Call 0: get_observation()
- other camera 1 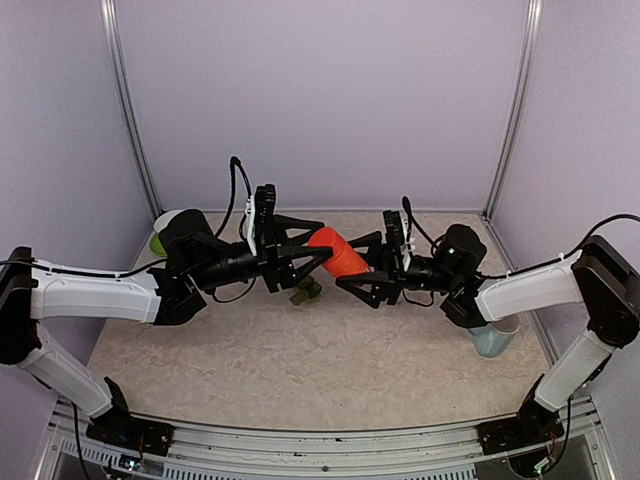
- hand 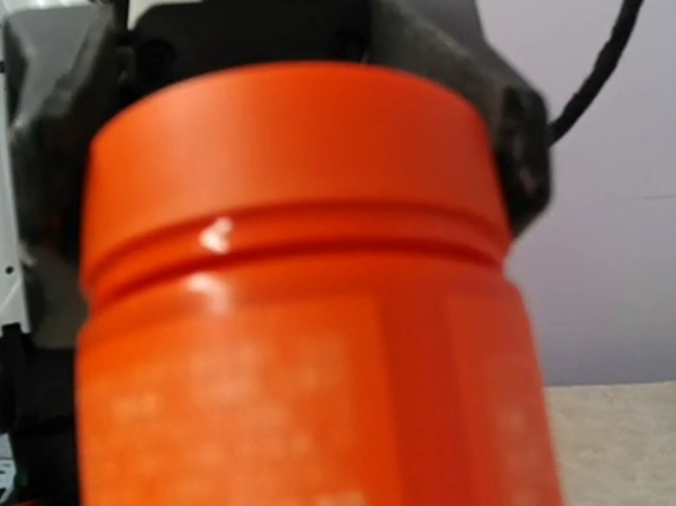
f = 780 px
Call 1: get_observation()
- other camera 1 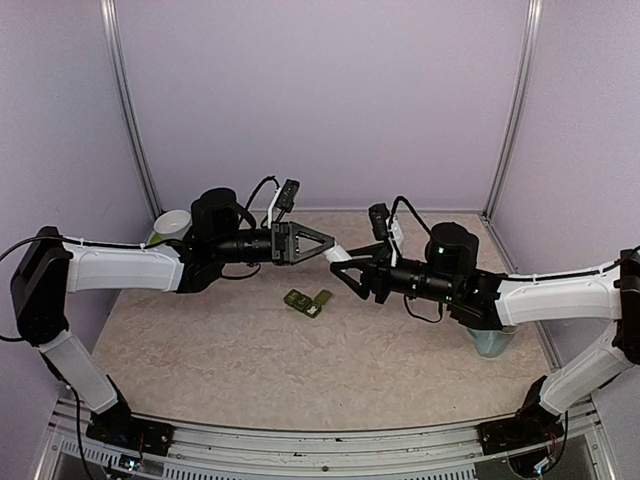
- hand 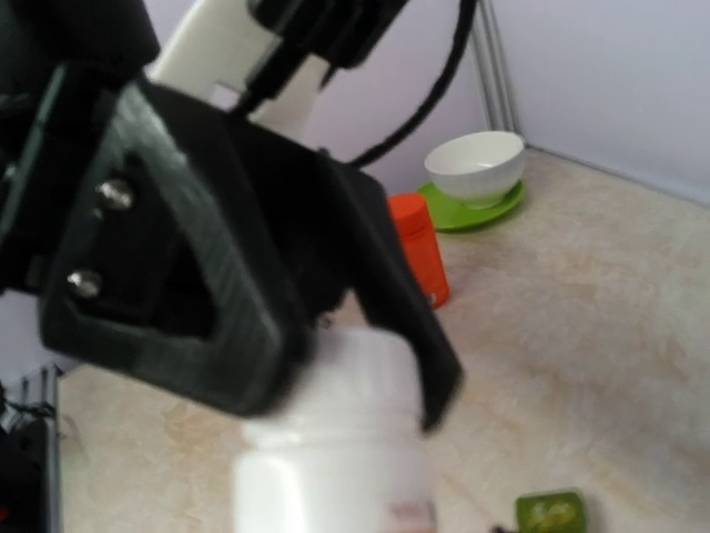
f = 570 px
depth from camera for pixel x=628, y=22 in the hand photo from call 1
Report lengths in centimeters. 56.8 centimeters or so.
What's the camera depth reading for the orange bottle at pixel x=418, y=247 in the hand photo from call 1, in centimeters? 51.3 centimeters or so.
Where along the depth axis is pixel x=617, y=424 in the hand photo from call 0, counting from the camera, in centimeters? Its depth is about 65.4 centimeters.
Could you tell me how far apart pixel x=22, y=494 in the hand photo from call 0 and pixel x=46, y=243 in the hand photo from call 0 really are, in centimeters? ~53.4 centimeters
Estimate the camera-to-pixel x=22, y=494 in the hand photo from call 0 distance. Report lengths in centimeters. Roughly 54.2 centimeters from the viewpoint.
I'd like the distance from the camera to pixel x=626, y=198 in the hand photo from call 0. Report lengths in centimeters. About 73.1 centimeters from the camera.
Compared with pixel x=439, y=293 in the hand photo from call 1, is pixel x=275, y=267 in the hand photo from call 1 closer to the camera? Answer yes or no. yes
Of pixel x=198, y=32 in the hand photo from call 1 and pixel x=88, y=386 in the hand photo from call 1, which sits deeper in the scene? Pixel x=88, y=386 in the hand photo from call 1.
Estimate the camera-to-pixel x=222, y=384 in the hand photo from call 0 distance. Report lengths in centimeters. About 6.3 centimeters from the camera.
